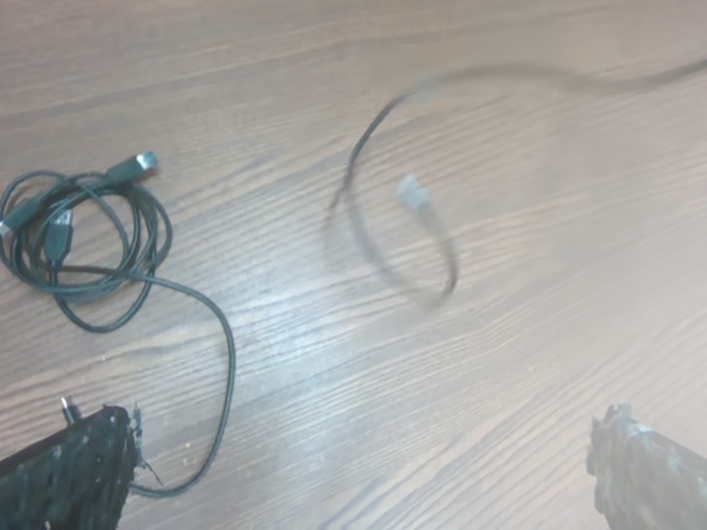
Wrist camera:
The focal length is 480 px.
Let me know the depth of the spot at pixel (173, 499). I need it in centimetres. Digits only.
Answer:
34
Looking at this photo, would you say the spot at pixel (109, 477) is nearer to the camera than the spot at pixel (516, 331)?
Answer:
Yes.
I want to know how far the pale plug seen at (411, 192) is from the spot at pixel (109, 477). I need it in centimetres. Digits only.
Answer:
38
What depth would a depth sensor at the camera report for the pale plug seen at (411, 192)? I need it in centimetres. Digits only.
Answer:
44
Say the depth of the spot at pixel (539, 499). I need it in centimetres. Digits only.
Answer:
38
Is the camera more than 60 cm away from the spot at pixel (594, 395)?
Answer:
No.
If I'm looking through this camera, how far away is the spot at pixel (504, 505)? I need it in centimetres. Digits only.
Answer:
38
